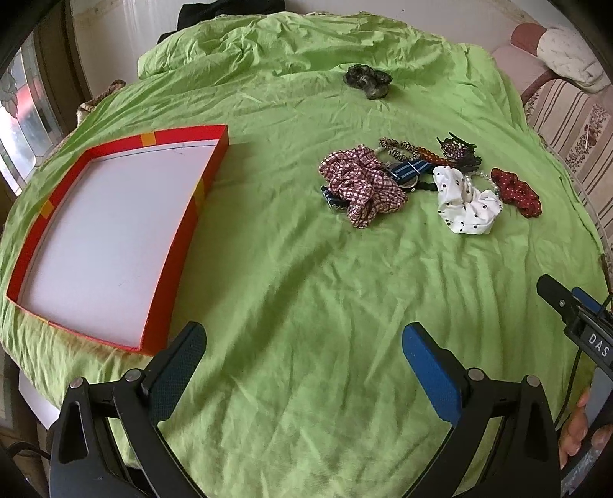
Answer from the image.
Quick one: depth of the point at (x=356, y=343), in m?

0.145m

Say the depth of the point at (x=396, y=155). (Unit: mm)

255mm

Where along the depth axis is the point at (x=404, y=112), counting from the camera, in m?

0.354m

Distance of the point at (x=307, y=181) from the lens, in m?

0.231m

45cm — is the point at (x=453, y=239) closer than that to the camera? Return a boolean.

true

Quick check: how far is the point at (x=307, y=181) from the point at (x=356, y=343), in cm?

16.2cm

